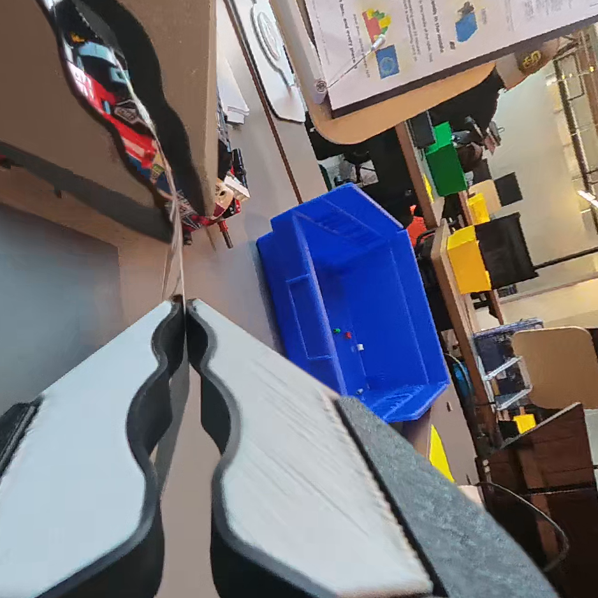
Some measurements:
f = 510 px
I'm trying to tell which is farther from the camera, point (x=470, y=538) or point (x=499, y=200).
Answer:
point (x=499, y=200)
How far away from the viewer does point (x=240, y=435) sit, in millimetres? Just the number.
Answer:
87
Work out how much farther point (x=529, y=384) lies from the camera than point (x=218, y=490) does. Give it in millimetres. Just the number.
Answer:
2035
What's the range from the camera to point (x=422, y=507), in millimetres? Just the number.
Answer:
78
